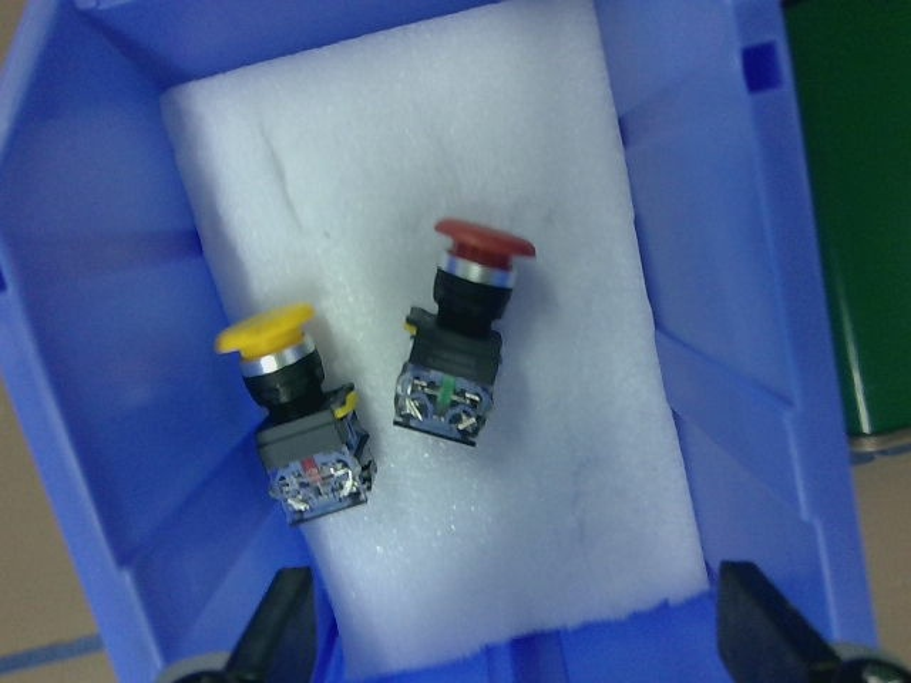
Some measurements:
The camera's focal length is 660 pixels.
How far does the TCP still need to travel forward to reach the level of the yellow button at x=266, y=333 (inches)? 3.2 inches.
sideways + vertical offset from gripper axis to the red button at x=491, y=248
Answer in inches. Left by 0.1 inches, up by 3.2 inches.
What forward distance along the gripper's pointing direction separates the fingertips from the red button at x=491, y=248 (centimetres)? 7.9 centimetres.
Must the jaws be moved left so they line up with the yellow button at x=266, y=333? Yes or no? Yes.
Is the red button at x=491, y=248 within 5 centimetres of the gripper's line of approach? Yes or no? No.
